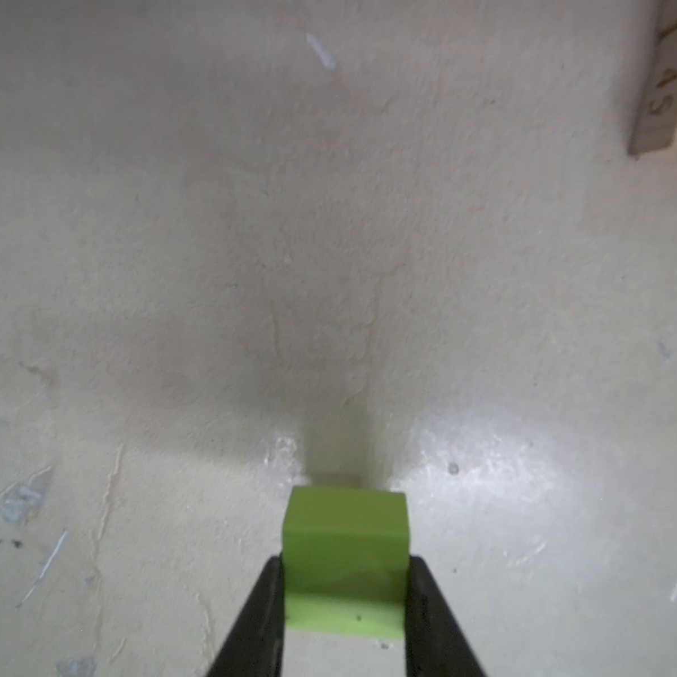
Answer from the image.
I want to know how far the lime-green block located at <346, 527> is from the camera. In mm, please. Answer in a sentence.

Relative to the camera, the lime-green block located at <346, 527> sits at a depth of 89 mm.

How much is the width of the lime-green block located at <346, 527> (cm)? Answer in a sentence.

The lime-green block located at <346, 527> has a width of 3.0 cm.

